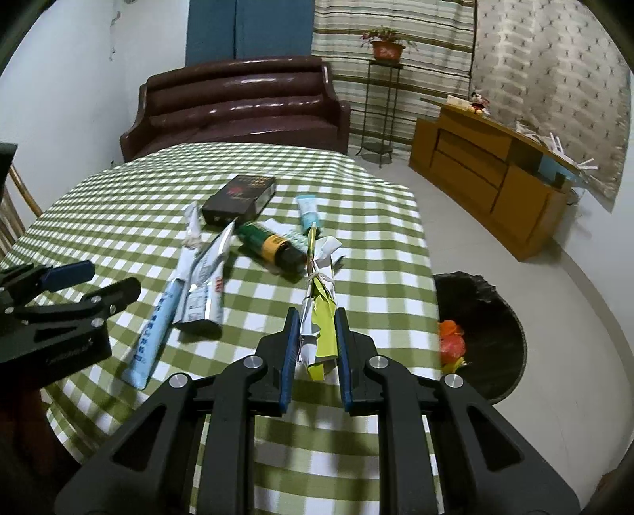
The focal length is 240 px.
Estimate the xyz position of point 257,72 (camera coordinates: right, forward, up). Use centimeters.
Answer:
(-52.9, 167.7, 162.5)

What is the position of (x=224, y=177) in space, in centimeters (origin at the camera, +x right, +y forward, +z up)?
(-13.5, 32.5, 11.4)

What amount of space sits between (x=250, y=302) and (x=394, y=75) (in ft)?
7.222

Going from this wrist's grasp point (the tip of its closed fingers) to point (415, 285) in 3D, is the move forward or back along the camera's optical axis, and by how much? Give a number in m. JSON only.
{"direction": "forward", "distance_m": 0.048}

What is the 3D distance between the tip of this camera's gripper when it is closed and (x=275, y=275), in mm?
71

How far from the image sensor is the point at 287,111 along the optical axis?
180.7cm

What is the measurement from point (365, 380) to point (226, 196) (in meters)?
0.228

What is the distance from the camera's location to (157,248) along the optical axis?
0.685 feet

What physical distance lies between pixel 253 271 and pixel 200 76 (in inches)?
88.77

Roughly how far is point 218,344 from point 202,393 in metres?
0.081

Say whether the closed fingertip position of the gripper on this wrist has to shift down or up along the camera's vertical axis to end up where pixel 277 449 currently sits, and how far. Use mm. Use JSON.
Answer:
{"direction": "down", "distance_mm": 61}

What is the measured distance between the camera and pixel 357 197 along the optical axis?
0.277 metres

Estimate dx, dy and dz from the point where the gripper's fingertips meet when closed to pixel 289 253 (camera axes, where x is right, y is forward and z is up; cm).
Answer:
(-2.2, 5.2, 3.9)

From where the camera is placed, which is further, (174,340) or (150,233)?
(150,233)

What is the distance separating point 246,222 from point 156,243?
0.334 feet

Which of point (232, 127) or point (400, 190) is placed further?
point (232, 127)

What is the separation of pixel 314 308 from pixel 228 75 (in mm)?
2324

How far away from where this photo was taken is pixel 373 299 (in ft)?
0.556

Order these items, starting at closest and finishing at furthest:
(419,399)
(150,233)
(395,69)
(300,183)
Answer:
(419,399), (150,233), (300,183), (395,69)

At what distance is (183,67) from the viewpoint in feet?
5.051

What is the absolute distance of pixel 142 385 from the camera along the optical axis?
0.349 ft

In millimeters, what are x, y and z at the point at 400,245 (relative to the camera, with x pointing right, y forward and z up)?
(75, 213, 10)

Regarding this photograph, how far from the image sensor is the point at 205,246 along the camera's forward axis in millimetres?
214

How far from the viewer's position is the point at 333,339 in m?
0.101

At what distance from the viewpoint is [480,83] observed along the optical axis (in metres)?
1.320

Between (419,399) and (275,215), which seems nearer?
(419,399)

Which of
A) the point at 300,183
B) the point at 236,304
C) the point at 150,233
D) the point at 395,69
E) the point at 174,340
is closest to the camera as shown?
the point at 174,340
